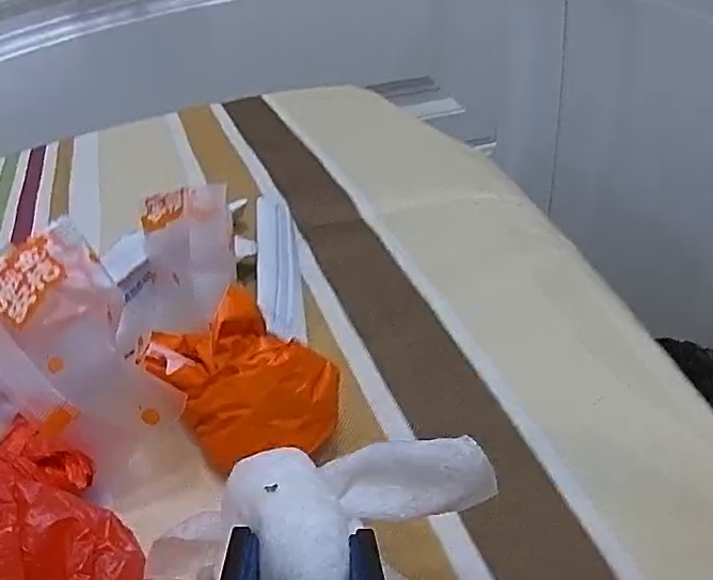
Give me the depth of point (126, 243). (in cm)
~22.8cm
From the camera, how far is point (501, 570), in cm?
~15.3cm
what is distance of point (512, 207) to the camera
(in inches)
~12.1in
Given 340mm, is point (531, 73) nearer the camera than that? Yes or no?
no
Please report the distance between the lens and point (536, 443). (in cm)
~18.7cm
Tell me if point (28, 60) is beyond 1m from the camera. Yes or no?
no
